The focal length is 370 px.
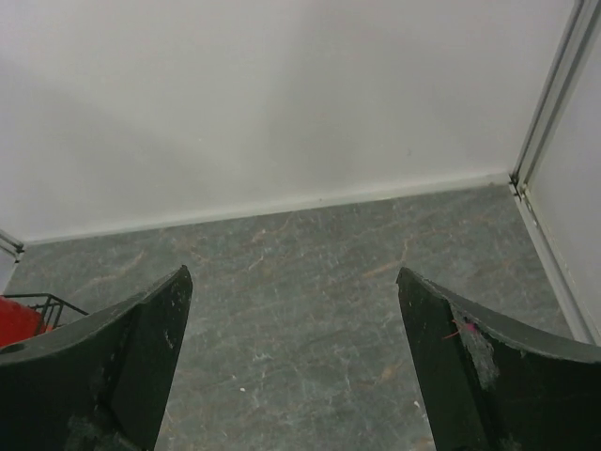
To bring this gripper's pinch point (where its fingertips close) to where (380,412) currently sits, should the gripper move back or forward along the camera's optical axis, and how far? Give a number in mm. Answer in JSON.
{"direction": "forward", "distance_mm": 376}

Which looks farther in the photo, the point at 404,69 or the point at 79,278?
the point at 79,278

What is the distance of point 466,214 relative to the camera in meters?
0.679

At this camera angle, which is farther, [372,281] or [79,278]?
[79,278]

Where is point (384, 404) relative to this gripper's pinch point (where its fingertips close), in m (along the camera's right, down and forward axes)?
(0.126, 0.238, 0.381)

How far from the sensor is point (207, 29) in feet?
1.656

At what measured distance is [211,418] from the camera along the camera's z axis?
57.2 centimetres

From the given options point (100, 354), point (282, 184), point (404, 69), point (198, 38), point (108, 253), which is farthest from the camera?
point (108, 253)

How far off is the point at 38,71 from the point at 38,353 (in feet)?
2.136

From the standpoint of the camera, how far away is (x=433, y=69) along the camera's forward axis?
0.550 m

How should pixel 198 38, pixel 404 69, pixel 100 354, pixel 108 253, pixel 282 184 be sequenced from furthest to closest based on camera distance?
pixel 108 253 → pixel 282 184 → pixel 404 69 → pixel 198 38 → pixel 100 354

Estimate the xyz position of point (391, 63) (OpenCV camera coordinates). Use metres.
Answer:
(0.137, -0.242, 0.542)

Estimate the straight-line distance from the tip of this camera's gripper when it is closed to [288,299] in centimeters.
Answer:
52.4

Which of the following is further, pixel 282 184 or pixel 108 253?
pixel 108 253

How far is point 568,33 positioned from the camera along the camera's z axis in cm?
49.5

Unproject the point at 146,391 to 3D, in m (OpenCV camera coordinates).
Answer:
(-0.044, 0.048, 0.107)

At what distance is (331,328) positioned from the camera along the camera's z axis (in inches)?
24.10

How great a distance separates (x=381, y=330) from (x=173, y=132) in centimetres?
49.1

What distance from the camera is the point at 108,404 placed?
85mm

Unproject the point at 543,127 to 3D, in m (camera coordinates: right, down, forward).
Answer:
(0.406, -0.164, 0.604)

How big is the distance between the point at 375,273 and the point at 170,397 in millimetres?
404

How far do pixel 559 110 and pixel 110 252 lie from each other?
90.4 centimetres

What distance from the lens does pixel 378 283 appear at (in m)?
0.639

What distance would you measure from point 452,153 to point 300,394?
501 millimetres

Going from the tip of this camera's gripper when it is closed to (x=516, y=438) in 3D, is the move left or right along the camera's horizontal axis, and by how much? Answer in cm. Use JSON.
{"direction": "right", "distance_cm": 4.6}

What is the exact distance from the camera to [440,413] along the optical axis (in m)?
0.107

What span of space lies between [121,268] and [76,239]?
184 millimetres
